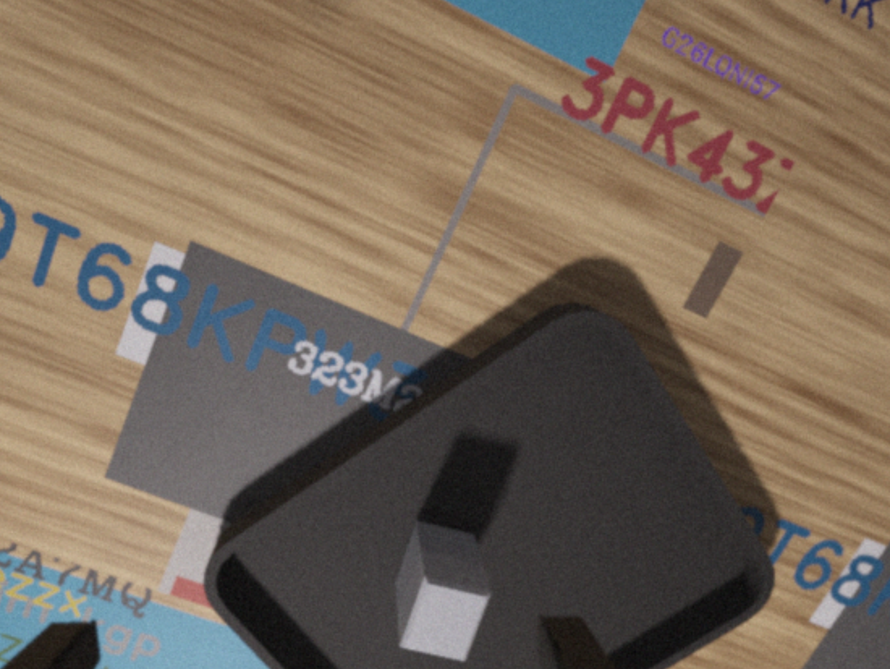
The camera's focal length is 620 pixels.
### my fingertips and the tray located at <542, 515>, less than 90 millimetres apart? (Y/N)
N

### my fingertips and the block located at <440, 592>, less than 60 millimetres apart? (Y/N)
N

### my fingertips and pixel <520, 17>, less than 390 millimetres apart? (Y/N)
Y

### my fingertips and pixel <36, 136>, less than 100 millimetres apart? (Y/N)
N

